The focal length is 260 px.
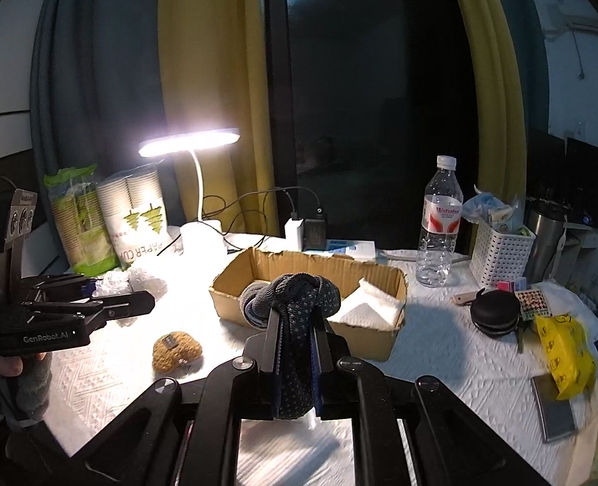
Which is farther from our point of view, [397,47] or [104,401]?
[397,47]

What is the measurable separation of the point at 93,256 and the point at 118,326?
0.746 ft

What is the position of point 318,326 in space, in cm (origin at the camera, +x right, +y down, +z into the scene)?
(0.8, 3.3, 9.9)

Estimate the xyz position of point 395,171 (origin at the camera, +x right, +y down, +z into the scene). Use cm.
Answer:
(35.2, -26.0, 85.6)

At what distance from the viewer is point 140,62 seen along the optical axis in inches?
18.57

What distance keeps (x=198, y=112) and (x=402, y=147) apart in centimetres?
67.8

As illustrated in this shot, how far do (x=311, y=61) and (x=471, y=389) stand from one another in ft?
3.043

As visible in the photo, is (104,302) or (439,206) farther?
(439,206)

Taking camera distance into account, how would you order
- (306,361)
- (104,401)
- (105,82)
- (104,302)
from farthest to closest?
(105,82) → (104,401) → (104,302) → (306,361)

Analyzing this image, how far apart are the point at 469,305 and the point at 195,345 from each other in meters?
0.424

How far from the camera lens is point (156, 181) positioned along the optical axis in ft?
1.551

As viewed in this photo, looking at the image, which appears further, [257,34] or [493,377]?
[257,34]

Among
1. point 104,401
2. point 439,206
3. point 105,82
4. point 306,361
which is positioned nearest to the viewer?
point 306,361

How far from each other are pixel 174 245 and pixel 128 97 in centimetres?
45.6

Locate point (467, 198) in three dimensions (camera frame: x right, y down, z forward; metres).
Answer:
(0.668, -0.180, 0.840)

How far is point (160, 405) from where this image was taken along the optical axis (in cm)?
5.0

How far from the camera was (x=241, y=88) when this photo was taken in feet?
1.835

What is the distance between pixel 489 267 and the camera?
1.184 ft

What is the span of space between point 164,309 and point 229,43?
659 millimetres

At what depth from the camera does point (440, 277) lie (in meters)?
0.399

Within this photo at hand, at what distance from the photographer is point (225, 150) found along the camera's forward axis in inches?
24.62

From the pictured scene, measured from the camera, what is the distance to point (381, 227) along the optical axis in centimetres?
95.1

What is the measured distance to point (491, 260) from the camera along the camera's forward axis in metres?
0.353
